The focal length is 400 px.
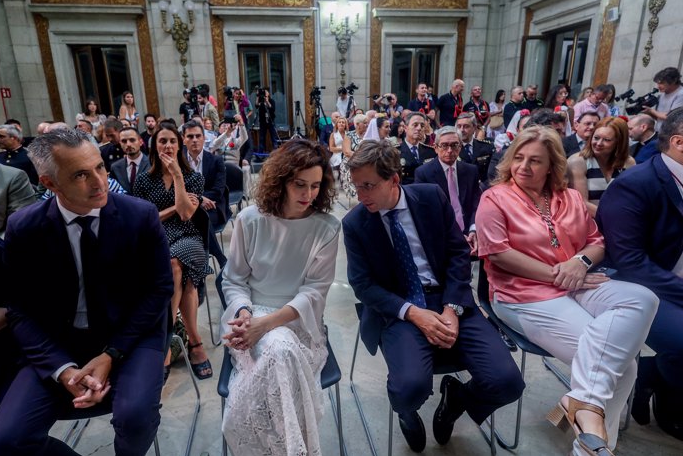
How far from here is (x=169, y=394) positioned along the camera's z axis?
211 cm

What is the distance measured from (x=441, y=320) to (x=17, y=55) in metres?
10.3

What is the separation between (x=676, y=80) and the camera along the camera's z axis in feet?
15.2

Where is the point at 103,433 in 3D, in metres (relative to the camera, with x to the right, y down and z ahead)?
(-1.12, 0.96, 1.87)

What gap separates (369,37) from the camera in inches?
349

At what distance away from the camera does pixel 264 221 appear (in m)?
1.68

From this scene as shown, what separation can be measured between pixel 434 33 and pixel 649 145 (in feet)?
22.6

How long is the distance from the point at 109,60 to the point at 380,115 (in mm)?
6643

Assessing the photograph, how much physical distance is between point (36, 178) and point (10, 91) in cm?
636

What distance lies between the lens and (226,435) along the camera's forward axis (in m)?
1.41

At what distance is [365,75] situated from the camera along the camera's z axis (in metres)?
9.09

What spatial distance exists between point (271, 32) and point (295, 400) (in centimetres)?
878

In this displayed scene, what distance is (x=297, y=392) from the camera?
142cm

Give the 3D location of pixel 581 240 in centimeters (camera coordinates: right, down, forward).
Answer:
(108, 6, 180)

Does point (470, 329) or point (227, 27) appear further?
point (227, 27)

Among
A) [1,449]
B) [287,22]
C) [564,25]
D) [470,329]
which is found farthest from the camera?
[287,22]

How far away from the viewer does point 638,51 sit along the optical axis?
5.74 metres

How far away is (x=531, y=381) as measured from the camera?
2188 mm

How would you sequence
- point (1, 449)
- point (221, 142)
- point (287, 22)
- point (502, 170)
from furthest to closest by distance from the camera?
point (287, 22)
point (221, 142)
point (502, 170)
point (1, 449)

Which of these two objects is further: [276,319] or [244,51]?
[244,51]

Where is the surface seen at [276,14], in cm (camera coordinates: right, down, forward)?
(-138, -452, 842)

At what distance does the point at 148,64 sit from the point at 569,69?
8491 millimetres

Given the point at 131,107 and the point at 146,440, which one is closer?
the point at 146,440
